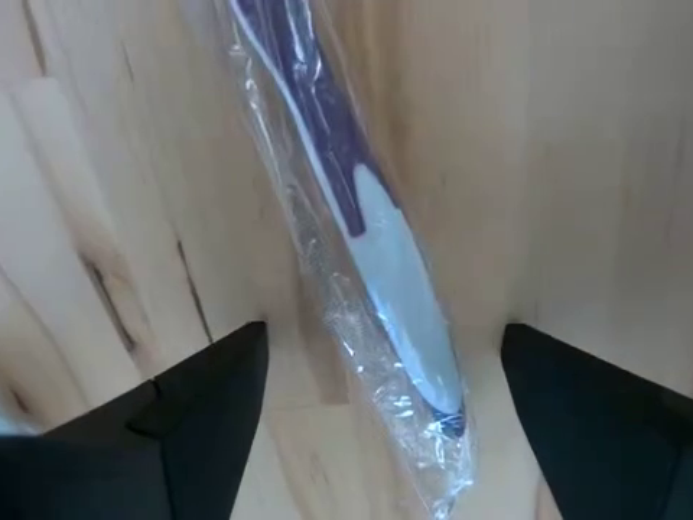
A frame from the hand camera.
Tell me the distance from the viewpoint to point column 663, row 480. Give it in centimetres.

It's about 6.0 centimetres away.

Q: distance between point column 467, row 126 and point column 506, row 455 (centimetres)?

About 7.5 centimetres, straight-line.

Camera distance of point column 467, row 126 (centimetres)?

Close to 7.7 centimetres.

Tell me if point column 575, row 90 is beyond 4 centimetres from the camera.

yes

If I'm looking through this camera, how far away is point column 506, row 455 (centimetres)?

Close to 10.7 centimetres.

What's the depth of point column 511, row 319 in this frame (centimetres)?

Estimated at 9.2 centimetres.

